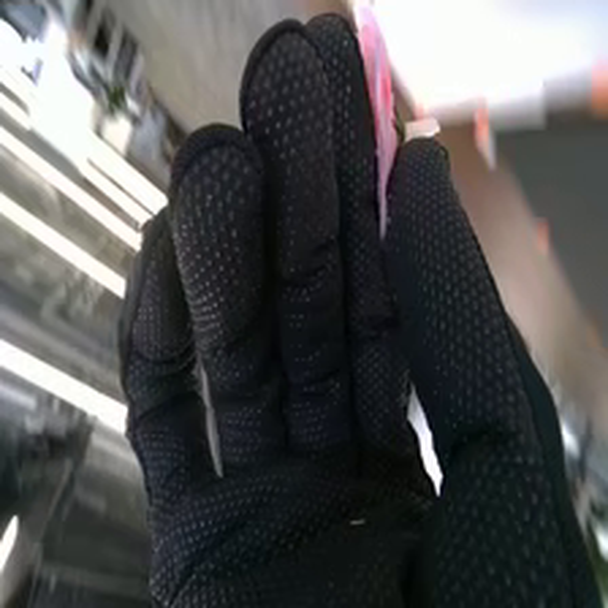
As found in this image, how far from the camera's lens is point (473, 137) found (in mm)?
266

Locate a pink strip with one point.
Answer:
(375, 82)

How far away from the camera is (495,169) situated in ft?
0.911

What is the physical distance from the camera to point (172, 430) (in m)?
0.095

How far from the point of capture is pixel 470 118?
252 millimetres

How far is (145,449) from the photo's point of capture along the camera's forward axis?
0.313 ft

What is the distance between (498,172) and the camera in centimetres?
27.9

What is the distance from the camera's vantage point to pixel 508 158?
26.0cm

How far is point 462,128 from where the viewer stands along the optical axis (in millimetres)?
266
